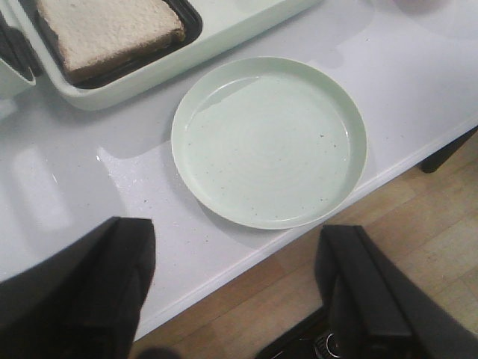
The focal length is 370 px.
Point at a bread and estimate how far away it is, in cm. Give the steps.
Position in the image: (98, 34)
Edge pixels: (54, 41), (180, 41)
Size in pixels = 180 - 54 = 126 px
True size ≈ 11.4 cm
Distance from the camera = focal length × true size / size in pixels = 370 × 11.4 / 126 = 33.5 cm
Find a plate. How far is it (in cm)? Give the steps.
Position in the image: (269, 137)
Edge pixels: (172, 143), (366, 143)
Size in pixels = 366 - 172 = 194 px
True size ≈ 18.3 cm
Distance from the camera = focal length × true size / size in pixels = 370 × 18.3 / 194 = 34.9 cm
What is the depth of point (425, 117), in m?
0.381
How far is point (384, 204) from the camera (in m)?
1.201
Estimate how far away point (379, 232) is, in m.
1.158
